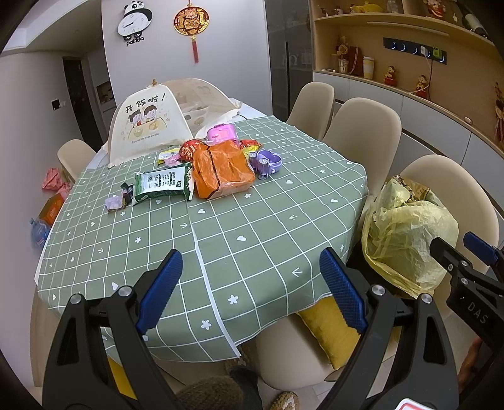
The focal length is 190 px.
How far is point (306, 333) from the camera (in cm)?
43.0
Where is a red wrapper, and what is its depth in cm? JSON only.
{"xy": [189, 148], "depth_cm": 47.6}
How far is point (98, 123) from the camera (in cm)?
279.5
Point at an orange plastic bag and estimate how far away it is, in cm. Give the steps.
Position in the image: (220, 170)
Edges: (192, 174), (248, 163)
Size in pixels = √((248 - 192)² + (174 - 163)²) = 57 px
True size ≈ 12.3 cm
Distance from the camera = focal length × true size / size in pixels = 190 × 12.3 / 57 = 41.0 cm
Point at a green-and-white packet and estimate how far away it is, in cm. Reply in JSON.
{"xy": [161, 184], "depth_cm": 39.5}
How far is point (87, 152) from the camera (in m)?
0.959
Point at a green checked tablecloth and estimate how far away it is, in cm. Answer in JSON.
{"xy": [239, 221], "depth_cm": 34.6}
